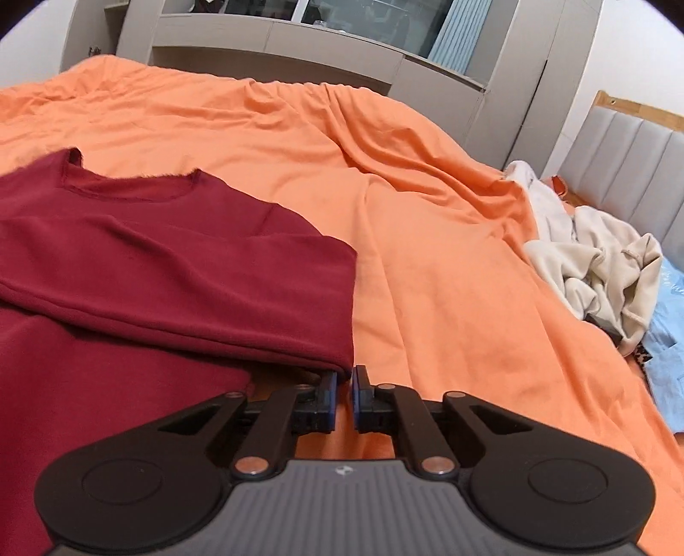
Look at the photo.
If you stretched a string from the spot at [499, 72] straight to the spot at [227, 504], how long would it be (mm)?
1913 mm

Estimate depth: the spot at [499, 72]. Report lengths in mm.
1233 mm

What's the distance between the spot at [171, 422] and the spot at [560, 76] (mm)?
2137 mm

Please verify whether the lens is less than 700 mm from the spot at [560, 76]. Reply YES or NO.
NO

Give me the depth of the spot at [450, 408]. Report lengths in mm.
85 mm

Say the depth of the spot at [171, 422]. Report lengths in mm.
69 mm

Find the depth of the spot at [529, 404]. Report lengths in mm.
197 mm

